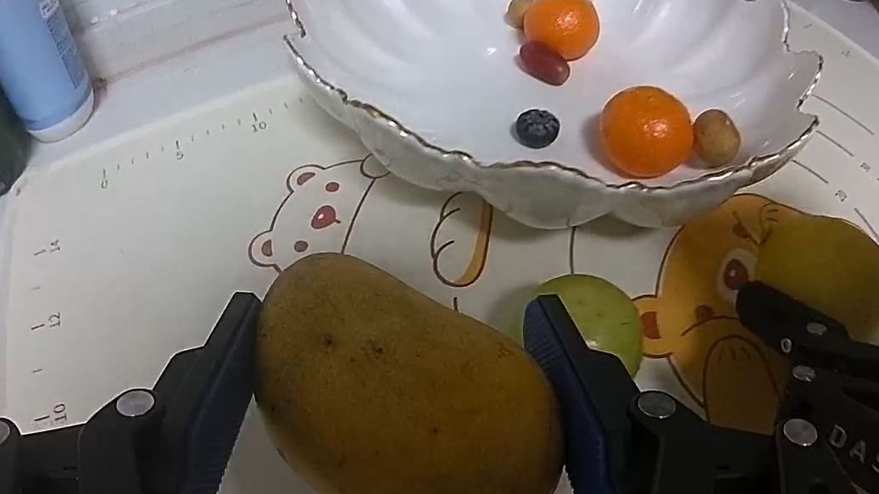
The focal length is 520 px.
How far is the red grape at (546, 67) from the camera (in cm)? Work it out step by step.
True span ≈ 3.2 cm
Endpoints: (519, 48), (565, 80)
Span in the image = √((565 - 519)² + (80 - 48)²) = 56 px
Depth = focal length · true span / span in the image = 520 · 3.2 / 56 = 29.7 cm
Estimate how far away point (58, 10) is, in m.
0.269
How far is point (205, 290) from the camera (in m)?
0.213
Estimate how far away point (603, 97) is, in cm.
28.1
